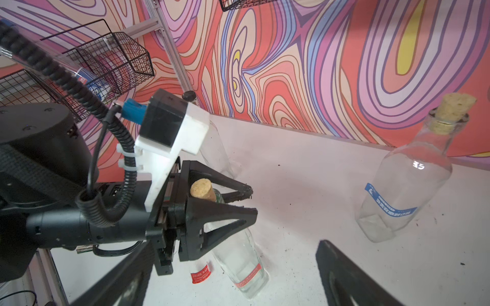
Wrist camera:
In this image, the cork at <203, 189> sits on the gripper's left.
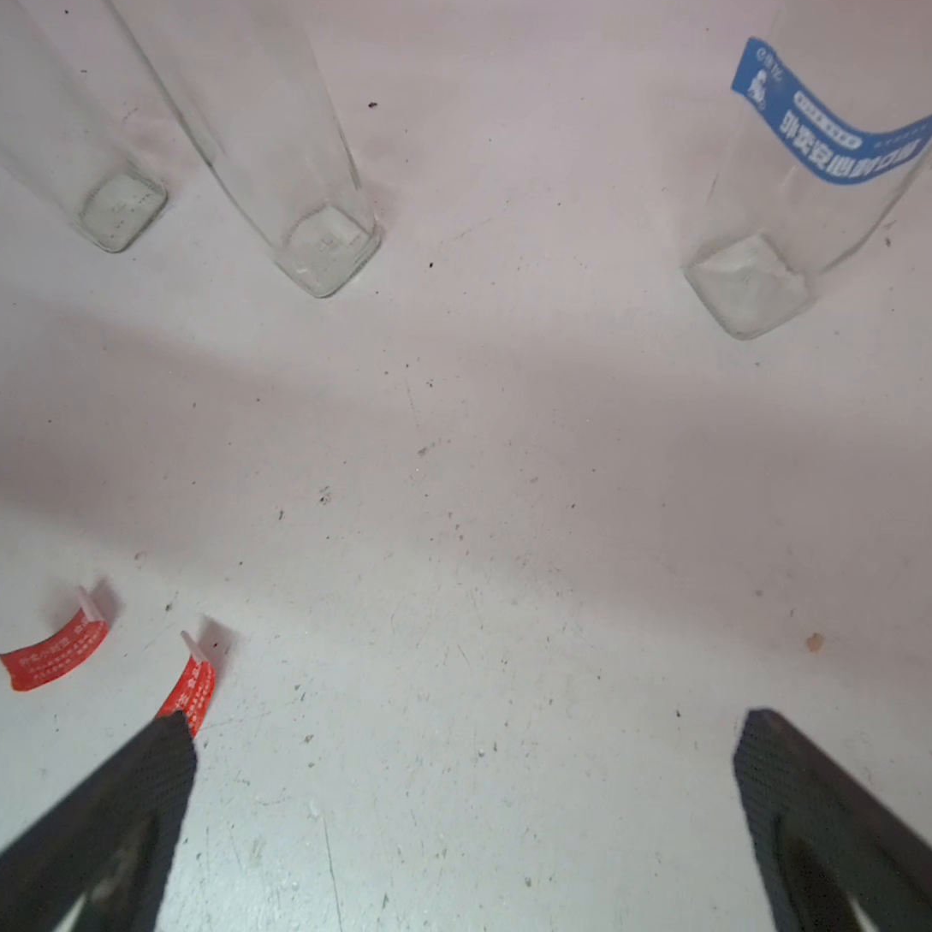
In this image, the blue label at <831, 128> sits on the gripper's right.
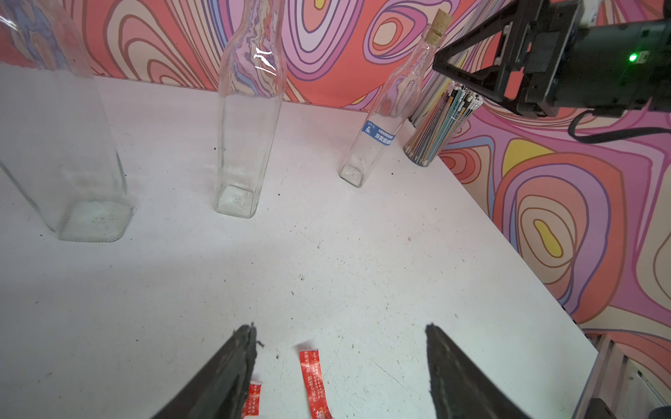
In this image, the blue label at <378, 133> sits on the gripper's right.
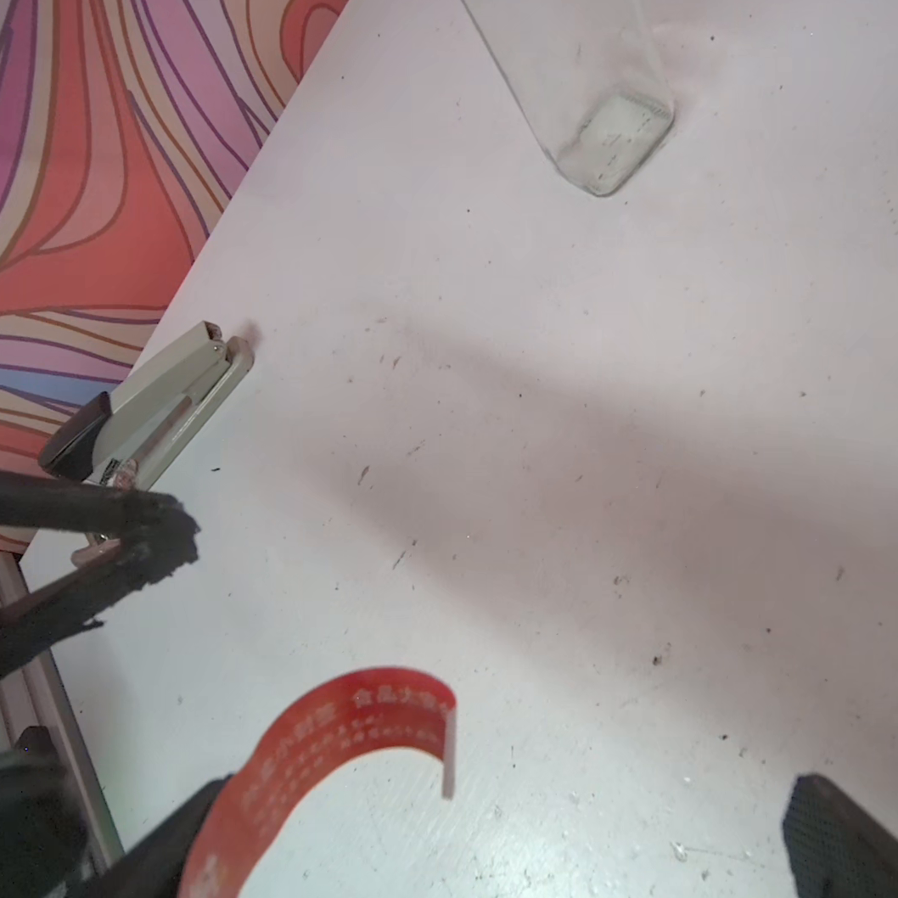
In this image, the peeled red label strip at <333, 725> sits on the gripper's left.
